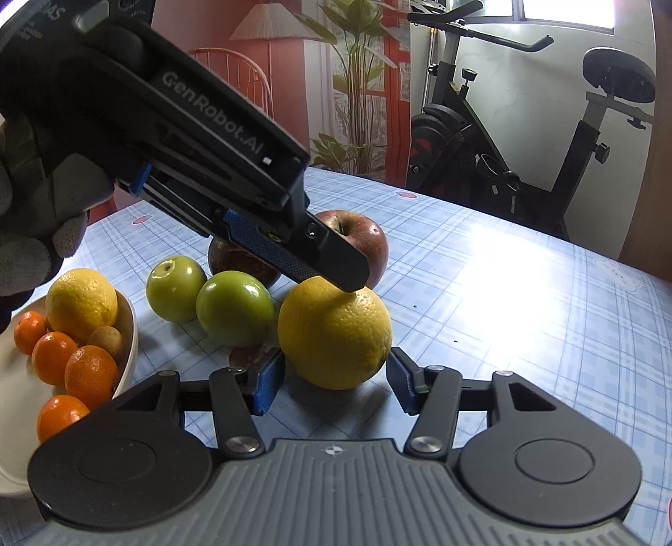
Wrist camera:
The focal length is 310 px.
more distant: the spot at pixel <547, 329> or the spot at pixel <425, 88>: the spot at pixel <425, 88>
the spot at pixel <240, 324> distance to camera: 16.9 centimetres
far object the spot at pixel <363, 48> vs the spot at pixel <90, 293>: the spot at pixel <363, 48>
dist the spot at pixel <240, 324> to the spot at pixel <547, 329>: 20.6 centimetres
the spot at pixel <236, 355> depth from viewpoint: 18.5 centimetres
